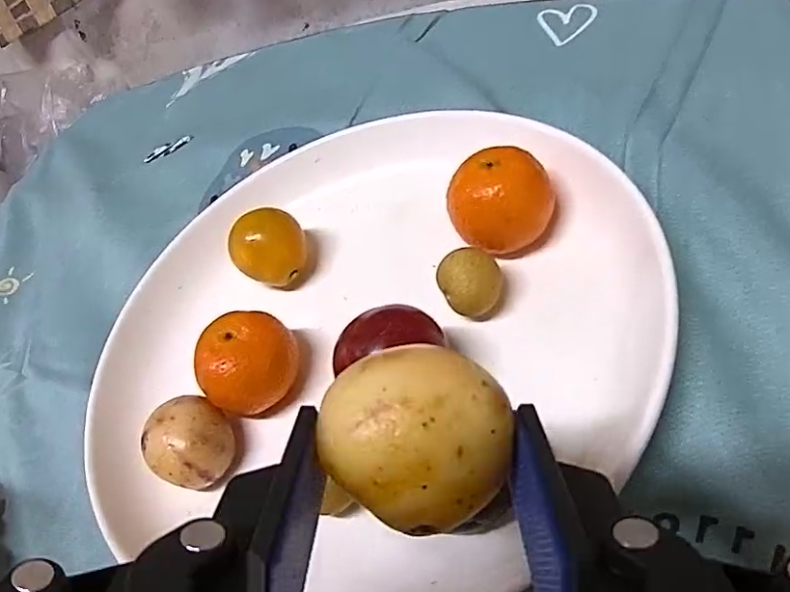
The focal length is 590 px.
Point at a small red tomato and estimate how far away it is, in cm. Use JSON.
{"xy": [378, 328], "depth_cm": 20.2}
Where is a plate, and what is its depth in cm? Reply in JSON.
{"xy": [582, 333], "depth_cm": 21.3}
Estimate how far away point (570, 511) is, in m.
0.080
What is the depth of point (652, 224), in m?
0.203
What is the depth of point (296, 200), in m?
0.320
